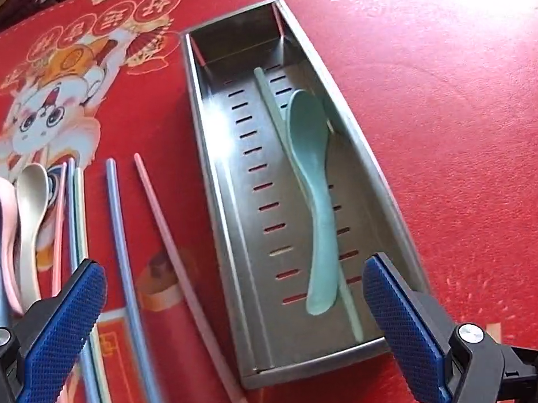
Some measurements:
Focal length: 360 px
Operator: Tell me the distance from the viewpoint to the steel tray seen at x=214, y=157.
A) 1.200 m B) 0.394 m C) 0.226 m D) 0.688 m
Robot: C
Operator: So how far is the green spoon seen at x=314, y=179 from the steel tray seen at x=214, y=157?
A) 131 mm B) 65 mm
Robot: B
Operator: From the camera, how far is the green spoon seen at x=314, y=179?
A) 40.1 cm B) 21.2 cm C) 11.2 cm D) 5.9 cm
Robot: B
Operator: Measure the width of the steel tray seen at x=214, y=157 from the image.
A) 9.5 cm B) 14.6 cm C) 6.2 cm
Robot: A
